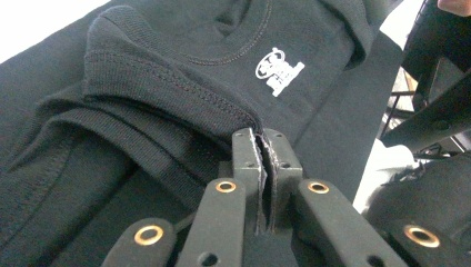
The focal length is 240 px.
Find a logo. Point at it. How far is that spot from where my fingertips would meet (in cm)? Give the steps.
Where the fingertips would meet: pixel (256, 149), depth ≈ 11.4 cm
Logo: pixel (278, 69), depth ≈ 16.1 cm
Forward = object depth - fingertip depth = 16.1 - 11.4 = 4.7 cm
Right of the fingertips ≈ 1.9 cm
Down from the fingertips ≈ -5.0 cm
Total distance = √(forward² + right² + down²) = √(4.7² + 1.9² + (-5.0)²) = 7.1 cm
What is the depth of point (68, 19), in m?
0.14
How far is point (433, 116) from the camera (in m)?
0.41
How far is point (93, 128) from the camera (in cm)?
9.0
